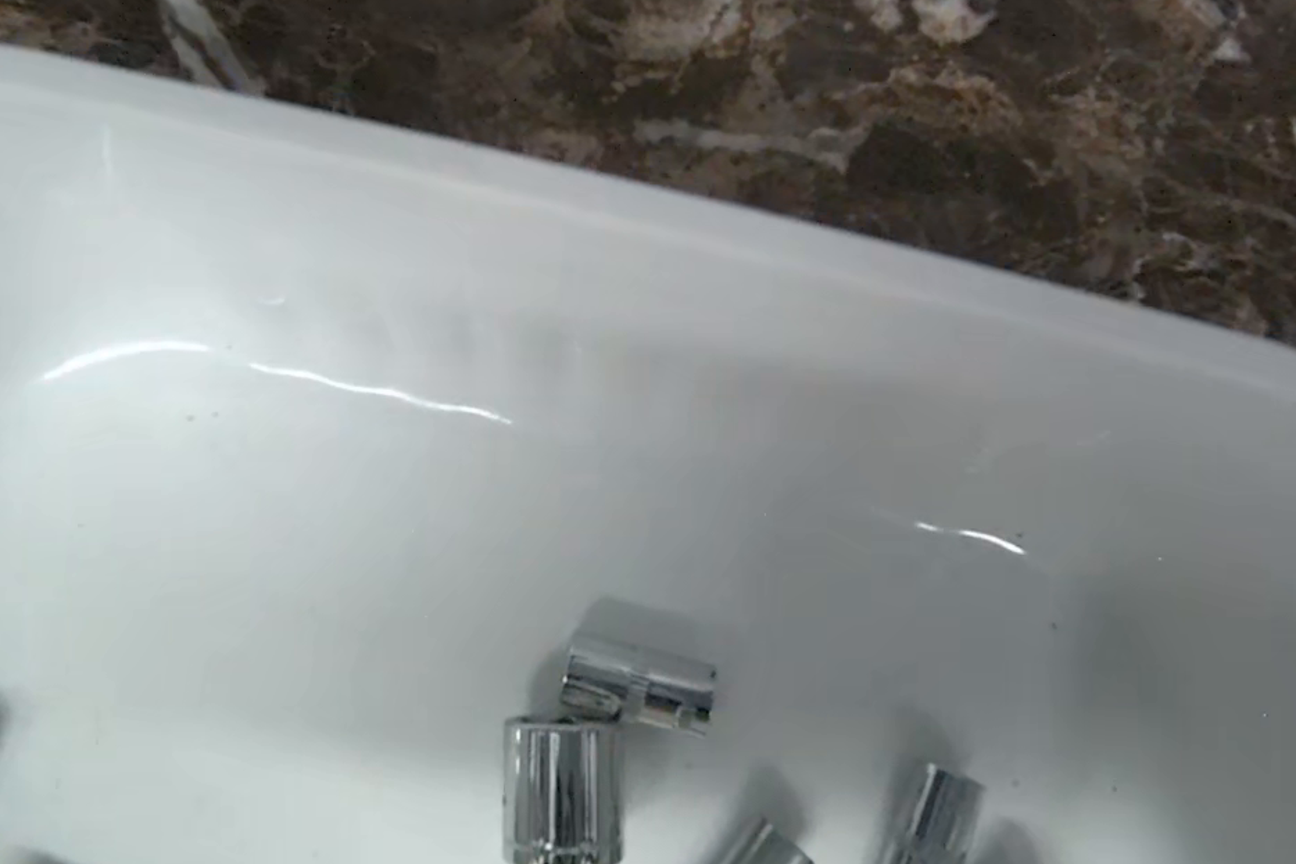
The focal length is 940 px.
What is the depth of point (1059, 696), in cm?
16.2
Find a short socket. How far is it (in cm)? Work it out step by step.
Location: (564, 760)
Edge pixels: (504, 796), (622, 796)
Size in pixels = 622 - 504 = 118 px
True size ≈ 2.0 cm
Depth = focal length * true size / size in pixels = 940 * 2.0 / 118 = 15.9 cm
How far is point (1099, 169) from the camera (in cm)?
18.3
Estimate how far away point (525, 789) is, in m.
0.156
